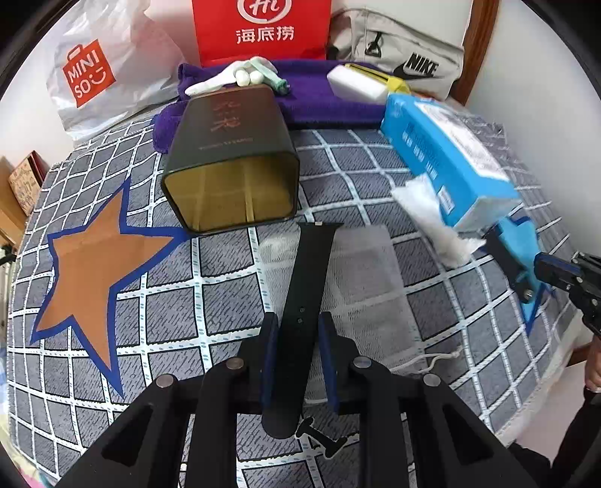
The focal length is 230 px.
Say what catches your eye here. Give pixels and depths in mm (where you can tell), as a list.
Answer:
- blue tissue pack (451, 165): 143 mm
- white mesh pouch (368, 285)
- purple towel (319, 101): 196 mm
- black watch strap (308, 278): 139 mm
- dark open tin (229, 158): 108 mm
- crumpled white tissue (432, 218): 160 mm

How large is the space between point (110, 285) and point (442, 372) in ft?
0.802

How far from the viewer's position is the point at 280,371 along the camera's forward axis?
0.113m

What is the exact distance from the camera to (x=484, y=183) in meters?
0.129

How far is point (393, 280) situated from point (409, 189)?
8.8cm

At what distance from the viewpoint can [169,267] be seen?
143 millimetres

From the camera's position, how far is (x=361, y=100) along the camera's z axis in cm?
22.9

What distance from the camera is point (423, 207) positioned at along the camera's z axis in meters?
0.166

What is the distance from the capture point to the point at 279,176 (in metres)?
0.127

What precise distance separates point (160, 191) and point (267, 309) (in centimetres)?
14.0

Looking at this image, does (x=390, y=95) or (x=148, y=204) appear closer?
(x=148, y=204)

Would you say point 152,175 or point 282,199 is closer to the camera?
point 282,199

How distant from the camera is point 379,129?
239 mm

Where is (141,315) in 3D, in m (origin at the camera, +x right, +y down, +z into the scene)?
(-0.102, 0.036, 0.124)

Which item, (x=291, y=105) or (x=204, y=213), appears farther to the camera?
(x=291, y=105)

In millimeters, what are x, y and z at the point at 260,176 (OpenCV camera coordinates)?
(-21, -48, 123)

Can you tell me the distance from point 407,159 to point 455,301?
0.486 ft

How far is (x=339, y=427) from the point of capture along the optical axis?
0.103 meters
